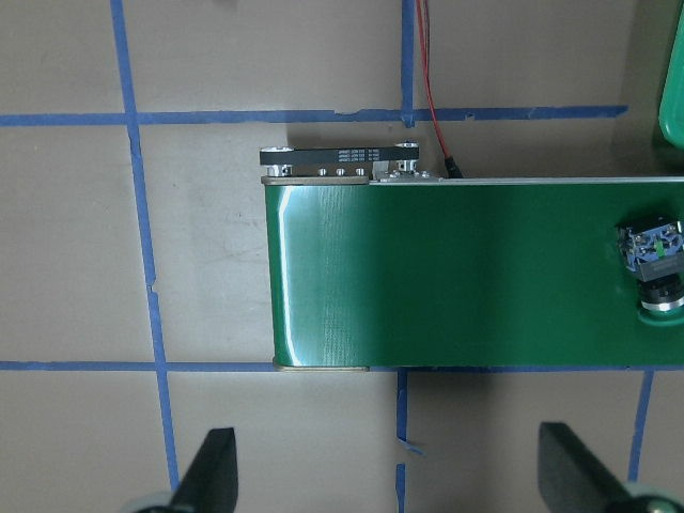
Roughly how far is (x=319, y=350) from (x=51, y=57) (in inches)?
13.22

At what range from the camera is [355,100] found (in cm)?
42.2

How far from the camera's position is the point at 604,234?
1.234ft

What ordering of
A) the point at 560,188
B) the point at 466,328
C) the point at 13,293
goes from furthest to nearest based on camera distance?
the point at 13,293 > the point at 466,328 > the point at 560,188

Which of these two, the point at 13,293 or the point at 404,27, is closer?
the point at 404,27

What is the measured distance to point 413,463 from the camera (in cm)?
51.6

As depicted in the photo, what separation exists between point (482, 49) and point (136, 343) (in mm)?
418

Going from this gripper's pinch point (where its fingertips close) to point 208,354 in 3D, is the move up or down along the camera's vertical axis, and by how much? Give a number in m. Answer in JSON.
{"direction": "down", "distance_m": 0.037}

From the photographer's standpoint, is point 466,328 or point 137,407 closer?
point 466,328

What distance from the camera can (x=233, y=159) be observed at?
0.439m

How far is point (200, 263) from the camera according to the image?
46.5cm

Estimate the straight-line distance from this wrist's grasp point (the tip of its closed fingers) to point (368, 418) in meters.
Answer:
0.359

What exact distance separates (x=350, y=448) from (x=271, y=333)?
0.148 meters

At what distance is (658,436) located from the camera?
0.498 meters

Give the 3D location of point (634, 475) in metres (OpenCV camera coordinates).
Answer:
(0.299, 0.224, 0.511)

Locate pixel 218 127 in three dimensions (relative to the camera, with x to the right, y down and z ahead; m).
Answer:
(-0.110, -0.114, 0.432)

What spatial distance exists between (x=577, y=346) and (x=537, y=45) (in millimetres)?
249

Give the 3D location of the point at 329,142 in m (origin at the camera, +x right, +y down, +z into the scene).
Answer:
(-0.013, -0.101, 0.432)

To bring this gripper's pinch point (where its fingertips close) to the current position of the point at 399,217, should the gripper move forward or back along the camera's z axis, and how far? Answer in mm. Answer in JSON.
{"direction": "forward", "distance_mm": 215}

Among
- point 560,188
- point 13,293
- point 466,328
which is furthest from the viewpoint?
point 13,293

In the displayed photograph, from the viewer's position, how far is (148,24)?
41.0 centimetres

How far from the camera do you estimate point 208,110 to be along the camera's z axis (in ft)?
1.405

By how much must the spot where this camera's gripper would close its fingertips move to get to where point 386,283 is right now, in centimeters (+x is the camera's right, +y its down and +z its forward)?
(2.0, -3.8, 22.9)

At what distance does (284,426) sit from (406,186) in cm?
28.7

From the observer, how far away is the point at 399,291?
39.1 centimetres

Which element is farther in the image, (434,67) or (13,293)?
(13,293)

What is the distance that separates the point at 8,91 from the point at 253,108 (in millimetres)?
215
